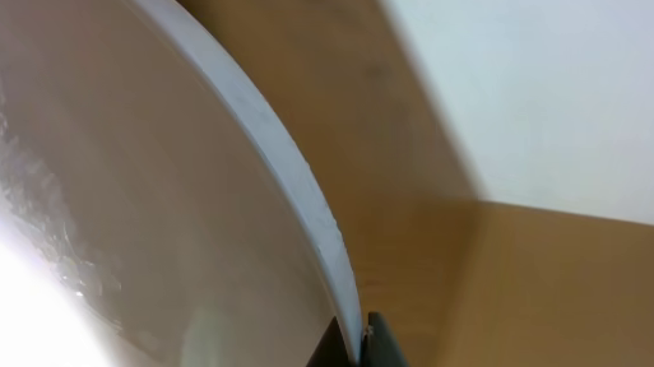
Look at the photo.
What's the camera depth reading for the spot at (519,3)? The spot at (519,3) sits about 442mm away.
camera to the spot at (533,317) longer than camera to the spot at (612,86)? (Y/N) Y
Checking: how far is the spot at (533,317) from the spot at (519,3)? About 505mm apart.
